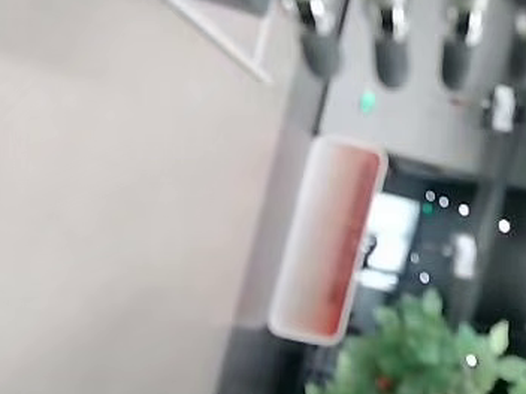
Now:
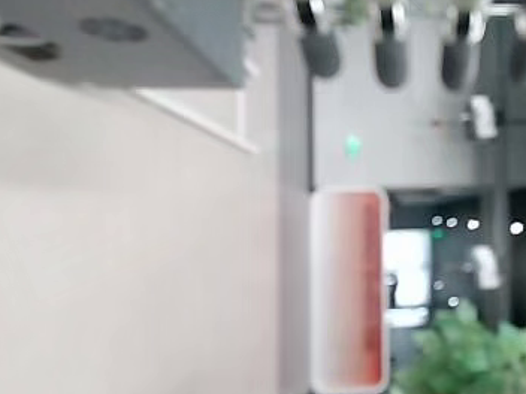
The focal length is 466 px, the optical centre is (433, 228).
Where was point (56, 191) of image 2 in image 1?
[42, 72]
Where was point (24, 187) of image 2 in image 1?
[8, 59]
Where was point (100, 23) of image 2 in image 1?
out of view
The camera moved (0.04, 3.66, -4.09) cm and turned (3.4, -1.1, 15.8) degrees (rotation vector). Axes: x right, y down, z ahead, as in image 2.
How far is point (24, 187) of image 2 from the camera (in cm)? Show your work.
Same point in image 1: (8, 59)
Lens distortion: small
Corrected for the turn = (8, 59) rotated by (-3.4, 1.1, -15.8) degrees = (4, 208)
Parallax in y = 208 − 187 = 21 px
Pixels from centre = 208 − 228 = -20 px
Depth = (focal length × move down − pixels from centre × move ahead) ÷ parallax = (466 × 3.66 − (-20) × (-4.09)) ÷ 21 = (1705.56 − 81.8) ÷ 21 = 1623.76 ÷ 21 = 77.3 cm
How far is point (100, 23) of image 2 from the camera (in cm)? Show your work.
Same point in image 1: out of view, so can't triangulate
Depth ≈ 61.8 cm
